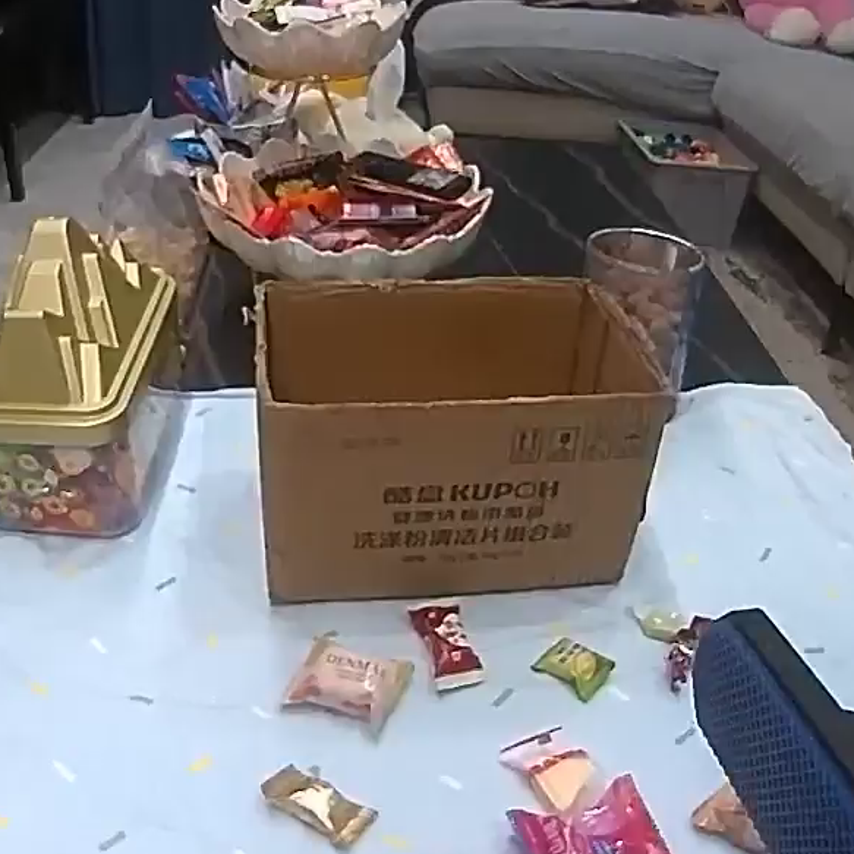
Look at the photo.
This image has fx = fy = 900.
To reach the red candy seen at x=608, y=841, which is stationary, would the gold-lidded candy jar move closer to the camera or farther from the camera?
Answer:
closer
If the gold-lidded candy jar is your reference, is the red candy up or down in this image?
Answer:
down
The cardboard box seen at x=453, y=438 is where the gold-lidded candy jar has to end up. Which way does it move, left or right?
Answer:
right
